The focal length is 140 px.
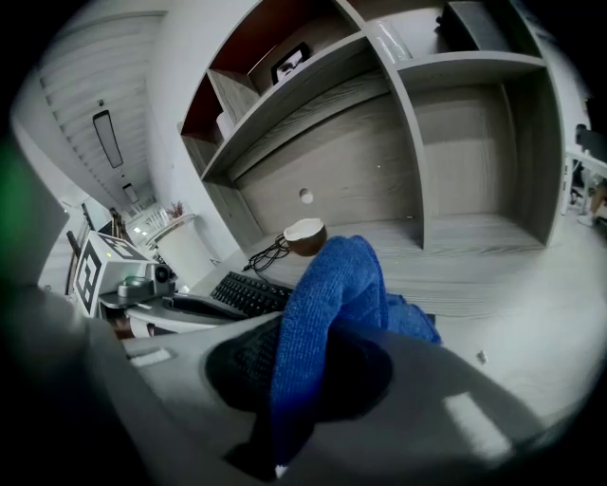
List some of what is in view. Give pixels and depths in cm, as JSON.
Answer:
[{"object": "blue cloth", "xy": [345, 274], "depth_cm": 8.7}]

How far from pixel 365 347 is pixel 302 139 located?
43.1 cm

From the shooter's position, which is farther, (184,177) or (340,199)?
(184,177)

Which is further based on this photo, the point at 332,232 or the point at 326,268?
the point at 332,232

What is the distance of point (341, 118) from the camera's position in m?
0.258

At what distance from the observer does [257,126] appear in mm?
283

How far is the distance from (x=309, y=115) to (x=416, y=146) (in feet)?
0.843

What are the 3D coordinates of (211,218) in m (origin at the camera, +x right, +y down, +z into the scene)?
(-0.802, -0.206, 1.087)

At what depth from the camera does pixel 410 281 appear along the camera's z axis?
17.9cm

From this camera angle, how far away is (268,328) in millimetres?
75

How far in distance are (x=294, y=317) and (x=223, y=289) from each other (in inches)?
12.87

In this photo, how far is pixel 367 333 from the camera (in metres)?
0.065

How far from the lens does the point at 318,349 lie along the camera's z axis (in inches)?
2.61

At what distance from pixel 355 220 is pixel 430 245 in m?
0.220

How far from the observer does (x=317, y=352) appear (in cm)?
6.6

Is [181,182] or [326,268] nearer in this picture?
[326,268]

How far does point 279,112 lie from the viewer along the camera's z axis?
255 millimetres

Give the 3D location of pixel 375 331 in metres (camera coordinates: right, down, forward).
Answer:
(0.038, 0.048, 0.066)
